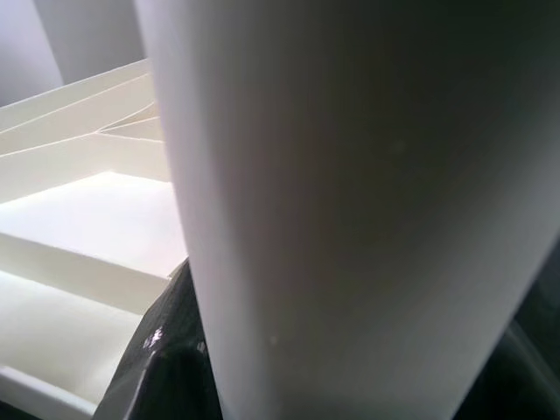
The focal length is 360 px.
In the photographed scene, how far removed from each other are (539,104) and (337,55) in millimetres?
26

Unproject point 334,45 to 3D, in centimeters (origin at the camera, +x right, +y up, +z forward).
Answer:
(0.6, 1.8, 4.0)

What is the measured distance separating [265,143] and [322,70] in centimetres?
1.2

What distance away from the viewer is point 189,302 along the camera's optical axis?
2.53 inches

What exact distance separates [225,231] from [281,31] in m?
0.03

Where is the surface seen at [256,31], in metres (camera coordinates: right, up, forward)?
(-0.003, 0.020, 0.042)

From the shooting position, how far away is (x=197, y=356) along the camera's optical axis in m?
0.06

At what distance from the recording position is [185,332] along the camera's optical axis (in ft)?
0.20

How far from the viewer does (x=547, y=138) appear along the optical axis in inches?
1.83

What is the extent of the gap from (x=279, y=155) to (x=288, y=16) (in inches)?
0.64

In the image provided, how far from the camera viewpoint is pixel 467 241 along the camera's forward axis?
5.0cm

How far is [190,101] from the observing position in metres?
0.05

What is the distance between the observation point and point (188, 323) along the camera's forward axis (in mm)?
61

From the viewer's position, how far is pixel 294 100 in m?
0.04

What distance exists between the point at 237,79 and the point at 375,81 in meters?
0.02

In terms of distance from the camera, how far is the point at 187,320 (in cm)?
6.2

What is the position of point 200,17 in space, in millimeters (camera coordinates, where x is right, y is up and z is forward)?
(-10, 23, 44)

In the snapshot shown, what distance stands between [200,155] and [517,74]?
0.04 metres
